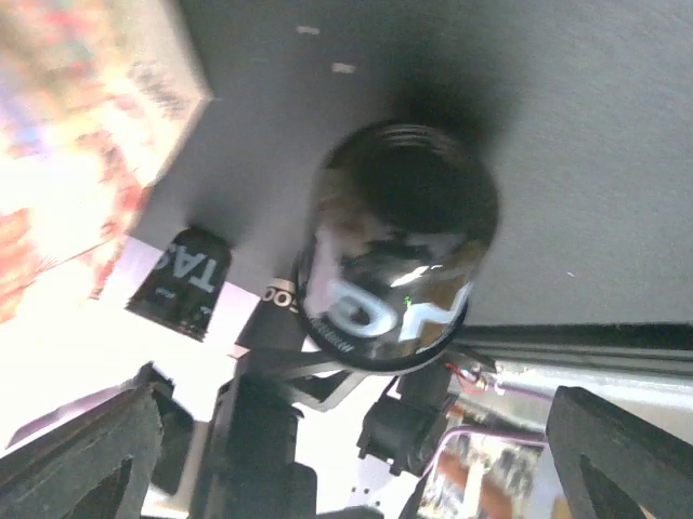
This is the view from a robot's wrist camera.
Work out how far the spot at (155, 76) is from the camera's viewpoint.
About 147 millimetres.
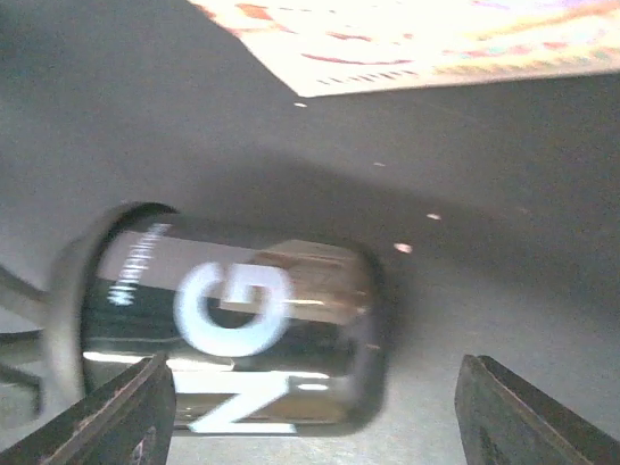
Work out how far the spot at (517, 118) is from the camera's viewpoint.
About 169 millimetres.
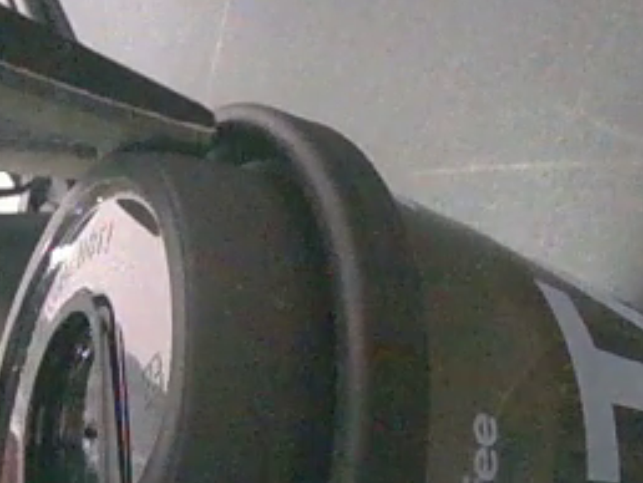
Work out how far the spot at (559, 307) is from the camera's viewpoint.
About 118 millimetres.
